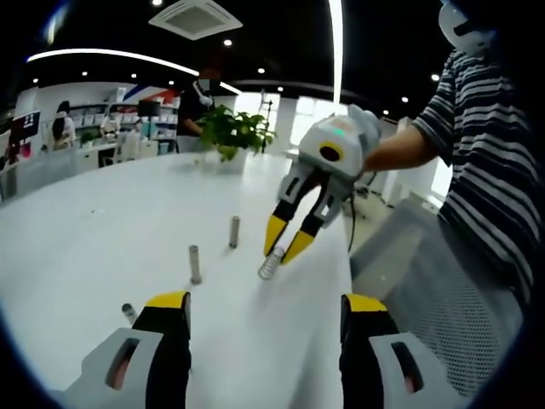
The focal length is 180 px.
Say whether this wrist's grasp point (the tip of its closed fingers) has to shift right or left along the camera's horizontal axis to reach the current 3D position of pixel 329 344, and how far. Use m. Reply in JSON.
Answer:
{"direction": "right", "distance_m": 0.065}

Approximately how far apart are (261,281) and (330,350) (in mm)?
137

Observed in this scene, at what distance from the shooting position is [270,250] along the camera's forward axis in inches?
8.18

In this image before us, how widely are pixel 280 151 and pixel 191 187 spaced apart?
181.00 inches

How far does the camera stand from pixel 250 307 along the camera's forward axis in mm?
200

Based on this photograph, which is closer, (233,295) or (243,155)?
(233,295)

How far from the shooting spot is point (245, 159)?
85.0 cm

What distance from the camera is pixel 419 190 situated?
9.502 ft

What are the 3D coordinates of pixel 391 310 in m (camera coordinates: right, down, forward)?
(0.193, 0.157, 0.206)

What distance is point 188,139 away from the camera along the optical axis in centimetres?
129.5

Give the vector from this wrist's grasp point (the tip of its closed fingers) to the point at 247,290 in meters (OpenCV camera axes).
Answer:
(-0.033, 0.048, 0.109)

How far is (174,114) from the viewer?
4022 mm

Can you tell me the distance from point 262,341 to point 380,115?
566.2 centimetres

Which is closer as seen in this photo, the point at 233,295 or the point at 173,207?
the point at 233,295

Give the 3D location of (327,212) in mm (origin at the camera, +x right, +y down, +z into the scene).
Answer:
(68, 1, 206)

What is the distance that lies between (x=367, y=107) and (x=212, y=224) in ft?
17.48

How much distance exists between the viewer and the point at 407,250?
0.785 feet

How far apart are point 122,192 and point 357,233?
8.283 ft

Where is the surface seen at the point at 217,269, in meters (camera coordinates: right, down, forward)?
(-0.077, 0.087, 0.252)

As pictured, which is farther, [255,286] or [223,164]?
[223,164]

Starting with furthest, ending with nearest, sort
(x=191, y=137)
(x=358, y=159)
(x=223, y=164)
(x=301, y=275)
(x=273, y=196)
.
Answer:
(x=191, y=137) → (x=223, y=164) → (x=273, y=196) → (x=301, y=275) → (x=358, y=159)

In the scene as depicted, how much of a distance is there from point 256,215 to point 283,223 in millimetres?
250

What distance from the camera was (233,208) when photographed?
1.534ft

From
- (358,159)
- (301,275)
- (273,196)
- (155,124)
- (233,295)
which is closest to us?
(358,159)

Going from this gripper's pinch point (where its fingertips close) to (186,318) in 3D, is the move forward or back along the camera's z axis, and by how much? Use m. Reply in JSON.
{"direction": "back", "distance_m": 0.033}

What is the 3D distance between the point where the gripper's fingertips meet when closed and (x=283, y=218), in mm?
107

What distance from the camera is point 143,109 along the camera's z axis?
2516mm
